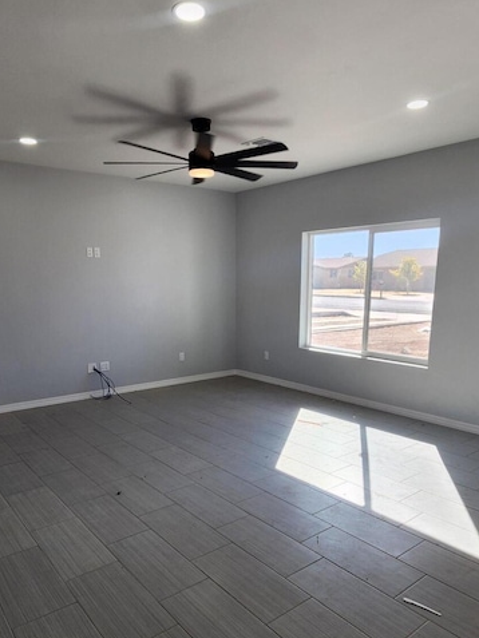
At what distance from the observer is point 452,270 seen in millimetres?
4543

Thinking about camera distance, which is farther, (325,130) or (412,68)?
(325,130)

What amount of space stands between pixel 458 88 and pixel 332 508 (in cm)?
286

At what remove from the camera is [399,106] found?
142 inches

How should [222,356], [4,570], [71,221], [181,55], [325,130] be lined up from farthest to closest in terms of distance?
[222,356]
[71,221]
[325,130]
[181,55]
[4,570]

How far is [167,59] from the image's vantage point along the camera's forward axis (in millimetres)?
2716

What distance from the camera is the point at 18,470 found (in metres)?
3.24

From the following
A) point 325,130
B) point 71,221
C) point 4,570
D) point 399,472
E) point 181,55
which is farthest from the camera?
point 71,221

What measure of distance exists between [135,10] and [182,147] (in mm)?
2228

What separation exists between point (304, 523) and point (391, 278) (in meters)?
3.24

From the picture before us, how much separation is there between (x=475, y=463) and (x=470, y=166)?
104 inches

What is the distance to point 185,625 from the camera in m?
1.75

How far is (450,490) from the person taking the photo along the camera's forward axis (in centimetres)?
313

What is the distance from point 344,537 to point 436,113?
3158 mm

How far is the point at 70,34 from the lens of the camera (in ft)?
7.95

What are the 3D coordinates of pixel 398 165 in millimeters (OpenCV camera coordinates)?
(1575, -1490, 4988)

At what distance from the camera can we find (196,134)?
3.99m

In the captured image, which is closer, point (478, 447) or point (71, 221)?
point (478, 447)

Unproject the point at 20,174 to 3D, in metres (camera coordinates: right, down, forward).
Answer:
(-2.34, -1.48, 4.83)

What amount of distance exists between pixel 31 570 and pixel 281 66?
3154 millimetres

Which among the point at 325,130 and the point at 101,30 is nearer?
the point at 101,30

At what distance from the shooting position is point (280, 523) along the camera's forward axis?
2603 millimetres

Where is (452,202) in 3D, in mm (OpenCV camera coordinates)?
(1958, -1018, 4568)
